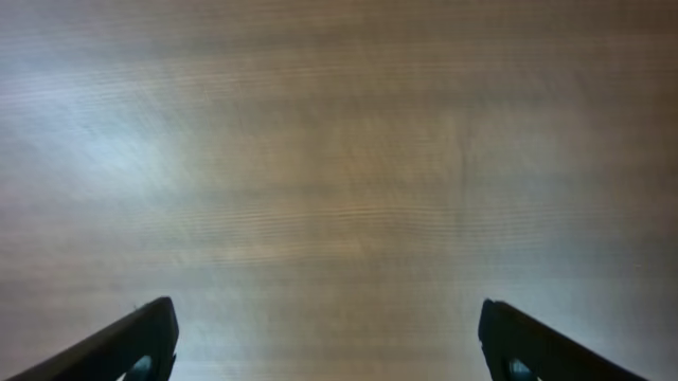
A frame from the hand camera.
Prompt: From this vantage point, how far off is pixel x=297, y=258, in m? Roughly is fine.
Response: 0.26 m

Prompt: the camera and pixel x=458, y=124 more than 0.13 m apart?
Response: yes

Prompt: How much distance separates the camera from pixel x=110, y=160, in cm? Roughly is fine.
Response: 25 cm

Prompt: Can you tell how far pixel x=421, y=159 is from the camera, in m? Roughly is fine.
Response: 0.25 m

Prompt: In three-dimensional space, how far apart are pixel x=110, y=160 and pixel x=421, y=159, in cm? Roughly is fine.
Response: 23 cm

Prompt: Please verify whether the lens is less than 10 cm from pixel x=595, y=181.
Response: no

